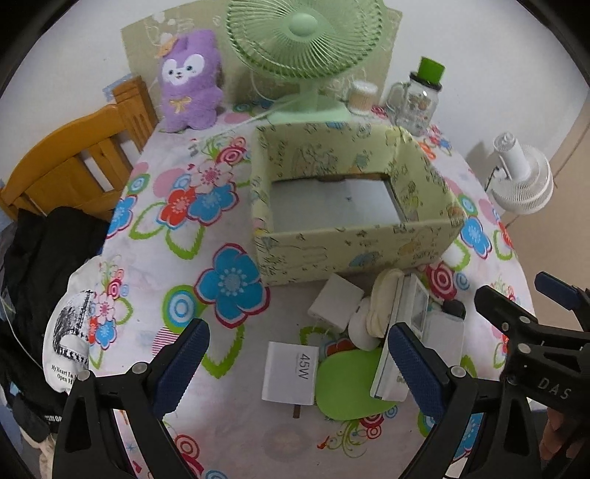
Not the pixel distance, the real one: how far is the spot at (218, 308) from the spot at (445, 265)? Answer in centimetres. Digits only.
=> 29.4
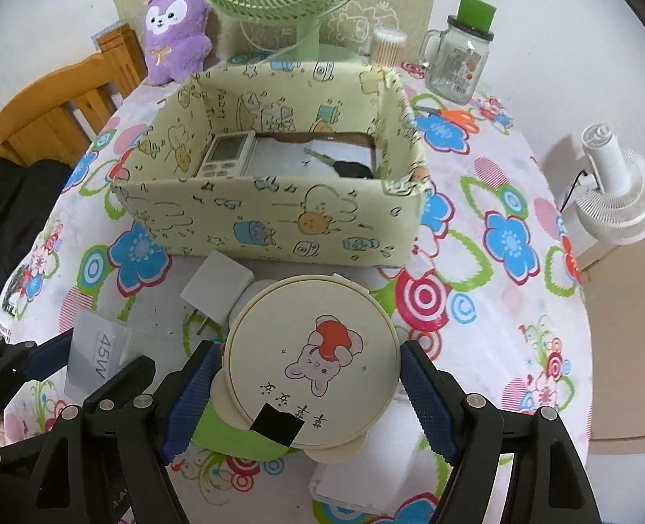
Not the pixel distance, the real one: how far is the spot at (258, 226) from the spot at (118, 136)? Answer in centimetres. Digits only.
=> 35.5
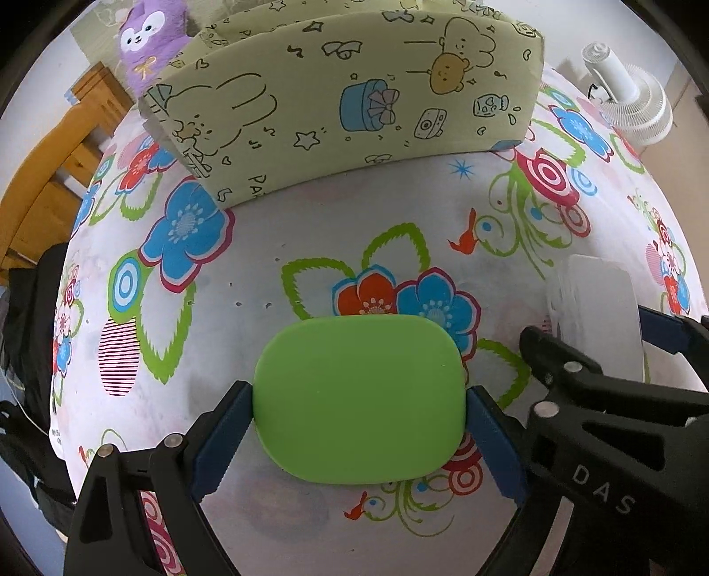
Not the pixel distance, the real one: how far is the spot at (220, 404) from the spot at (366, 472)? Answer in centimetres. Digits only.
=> 6.4
